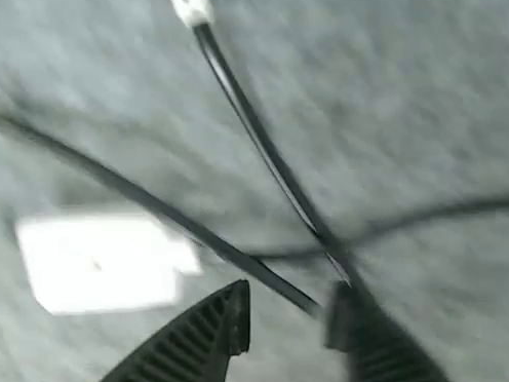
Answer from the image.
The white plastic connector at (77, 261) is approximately 37 millimetres in width.
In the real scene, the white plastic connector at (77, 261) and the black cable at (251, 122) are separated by 74 millimetres, point to point.
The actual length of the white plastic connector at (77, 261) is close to 56 millimetres.
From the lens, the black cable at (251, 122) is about 158 millimetres away.
